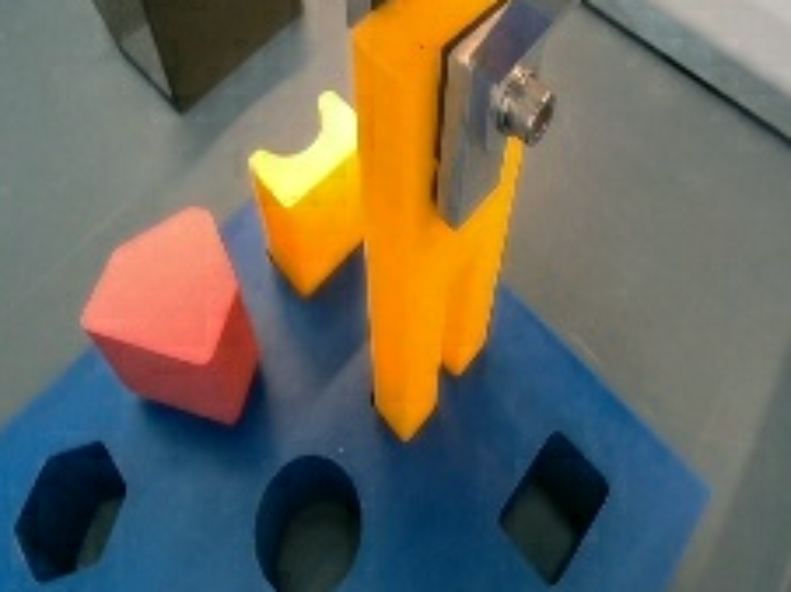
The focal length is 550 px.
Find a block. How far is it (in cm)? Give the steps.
Position in the image: (166, 310)
Opposite edges: (114, 364), (239, 301)
Apparent size = √((239 − 114)² + (364 − 301)²) = 140 px
Actual size ≈ 5.3 cm
Depth = focal length × actual size ÷ apparent size = 550 × 5.3 ÷ 140 = 20.8 cm
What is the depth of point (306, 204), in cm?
22.6
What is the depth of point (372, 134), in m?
0.134
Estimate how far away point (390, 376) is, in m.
0.202
